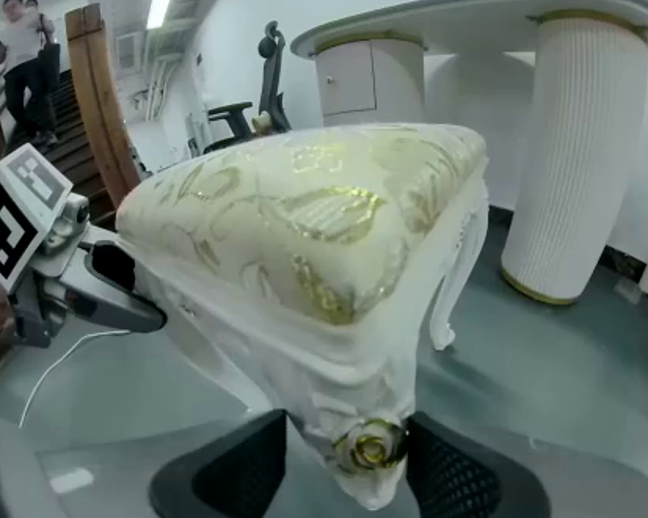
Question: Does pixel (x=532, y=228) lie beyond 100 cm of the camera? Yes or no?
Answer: No.

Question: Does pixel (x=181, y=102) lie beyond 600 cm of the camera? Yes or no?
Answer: No.

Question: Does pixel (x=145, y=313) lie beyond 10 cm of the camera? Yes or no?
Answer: Yes.

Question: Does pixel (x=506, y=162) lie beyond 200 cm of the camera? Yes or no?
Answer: No.

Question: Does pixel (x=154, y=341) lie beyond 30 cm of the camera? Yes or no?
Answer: Yes.

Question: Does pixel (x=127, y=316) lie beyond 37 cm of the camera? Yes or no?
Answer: No.

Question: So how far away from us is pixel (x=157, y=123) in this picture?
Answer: 532.8 cm.

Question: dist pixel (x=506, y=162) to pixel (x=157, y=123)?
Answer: 751.2 cm.

